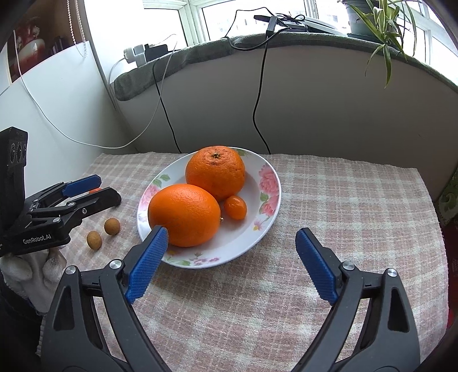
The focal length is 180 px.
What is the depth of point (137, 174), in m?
0.319
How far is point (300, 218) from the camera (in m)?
0.190
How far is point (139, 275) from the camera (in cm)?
6.7
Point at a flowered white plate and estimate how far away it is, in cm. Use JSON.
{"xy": [269, 183], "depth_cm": 20.0}
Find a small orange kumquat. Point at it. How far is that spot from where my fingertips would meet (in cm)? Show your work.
Where the fingertips would meet: at (231, 229), depth ≈ 12.9 cm
Small orange kumquat: at (235, 207), depth ≈ 19.0 cm
Ahead = object depth − fingertip depth = 19.0 − 12.9 = 6.1 cm
Right of the fingertips ≈ 0.5 cm
Down from the fingertips ≈ -0.7 cm
Straight-line distance = √(ahead² + right² + down²) = √(6.1² + 0.5² + (-0.7)²) = 6.2 cm
